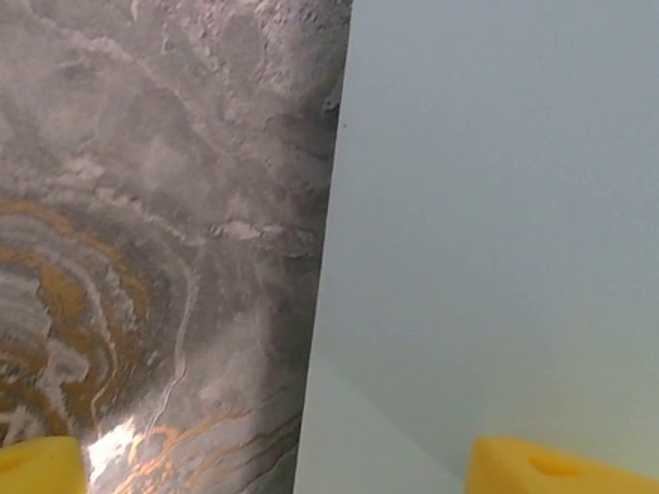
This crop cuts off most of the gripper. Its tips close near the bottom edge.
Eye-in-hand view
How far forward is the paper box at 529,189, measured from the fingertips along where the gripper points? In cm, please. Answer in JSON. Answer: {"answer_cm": 2.1}
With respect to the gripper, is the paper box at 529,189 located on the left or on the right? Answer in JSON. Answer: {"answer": "right"}
